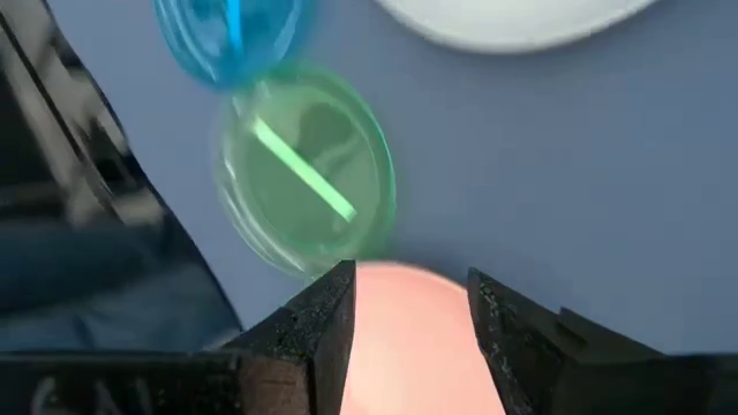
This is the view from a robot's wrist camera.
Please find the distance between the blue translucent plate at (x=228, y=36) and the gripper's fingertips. 10.2 inches
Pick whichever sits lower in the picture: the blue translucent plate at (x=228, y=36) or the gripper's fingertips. The gripper's fingertips
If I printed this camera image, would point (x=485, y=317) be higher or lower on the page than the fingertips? Lower
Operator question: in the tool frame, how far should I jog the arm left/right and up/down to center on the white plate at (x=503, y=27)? Right: 2.2 inches; up: 3.0 inches
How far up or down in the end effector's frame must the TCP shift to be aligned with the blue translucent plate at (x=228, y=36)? Up: 3.2 inches
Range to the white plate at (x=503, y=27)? 7.4 inches
